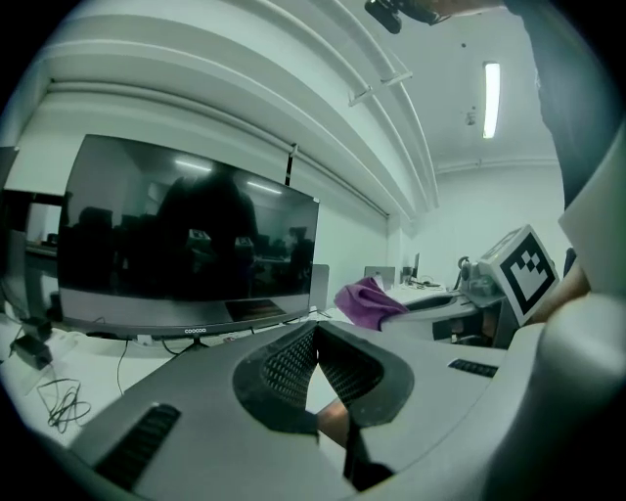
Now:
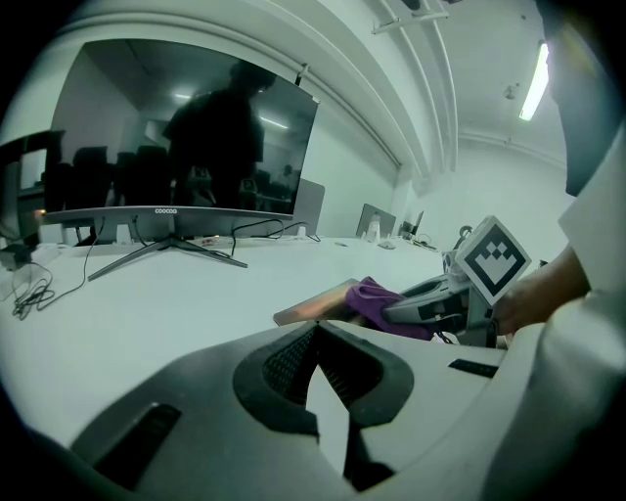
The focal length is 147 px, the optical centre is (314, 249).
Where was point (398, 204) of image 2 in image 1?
[394, 253]
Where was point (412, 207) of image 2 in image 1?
[407, 252]
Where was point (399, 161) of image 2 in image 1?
[387, 212]
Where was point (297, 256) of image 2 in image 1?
hidden
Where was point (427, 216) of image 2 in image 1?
[424, 257]
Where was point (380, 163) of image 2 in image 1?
[371, 219]
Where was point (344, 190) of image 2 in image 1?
[343, 253]
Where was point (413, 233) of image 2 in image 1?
[414, 276]
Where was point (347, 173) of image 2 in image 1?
[343, 238]
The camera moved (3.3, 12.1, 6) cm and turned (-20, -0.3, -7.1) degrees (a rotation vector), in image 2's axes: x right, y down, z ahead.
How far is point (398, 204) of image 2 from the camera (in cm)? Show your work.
Match in image 1: (394, 253)
Lens distortion: too large to triangulate
Estimated depth ≈ 181.2 cm
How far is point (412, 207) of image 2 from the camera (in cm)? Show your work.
Match in image 1: (407, 252)
Lens distortion: too large to triangulate
Estimated depth ≈ 209.0 cm
